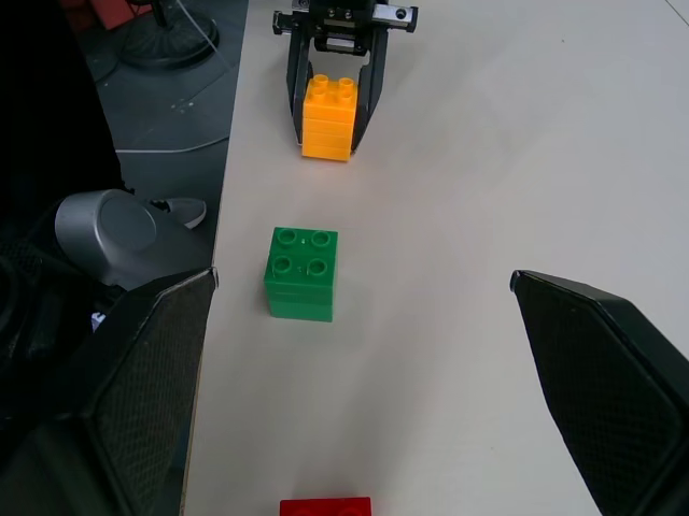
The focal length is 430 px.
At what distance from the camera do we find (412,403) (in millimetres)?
191

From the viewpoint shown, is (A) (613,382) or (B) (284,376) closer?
(A) (613,382)

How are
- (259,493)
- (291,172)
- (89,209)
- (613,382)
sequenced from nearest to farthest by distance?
(613,382) < (259,493) < (291,172) < (89,209)

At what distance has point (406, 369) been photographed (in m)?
0.20

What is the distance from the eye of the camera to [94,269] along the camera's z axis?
1.182 feet

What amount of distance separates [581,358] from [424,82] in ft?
0.98

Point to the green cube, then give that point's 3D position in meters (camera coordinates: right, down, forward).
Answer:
(301, 271), at (-0.016, 0.006, 0.186)

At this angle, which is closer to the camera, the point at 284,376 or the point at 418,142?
the point at 284,376

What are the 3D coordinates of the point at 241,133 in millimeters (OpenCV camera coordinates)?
(-68, -87, 296)

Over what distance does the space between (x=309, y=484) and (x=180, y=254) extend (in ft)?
0.96

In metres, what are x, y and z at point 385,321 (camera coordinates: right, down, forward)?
(0.024, 0.033, 0.215)

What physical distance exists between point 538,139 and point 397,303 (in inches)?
6.75

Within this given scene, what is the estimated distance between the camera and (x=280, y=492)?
169mm

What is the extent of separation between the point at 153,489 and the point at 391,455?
133 millimetres

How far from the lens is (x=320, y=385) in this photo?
19.6 centimetres

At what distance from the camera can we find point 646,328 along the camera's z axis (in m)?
0.07

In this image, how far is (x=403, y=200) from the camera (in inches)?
10.36

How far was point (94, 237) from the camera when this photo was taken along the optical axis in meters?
0.35

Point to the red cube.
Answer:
(324, 507)
